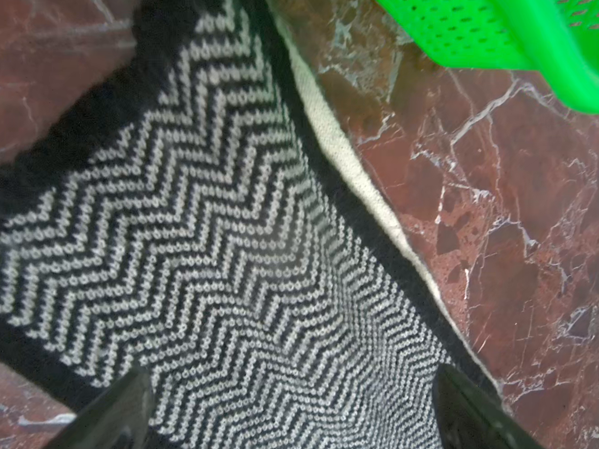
the green basket located at (577, 10) L-R distance from jaws: 7 in right
the green basket located at (577, 10) distance from lens: 7 in
vertical aim offset for the green basket located at (577, 10), gripper frame: 4 in up
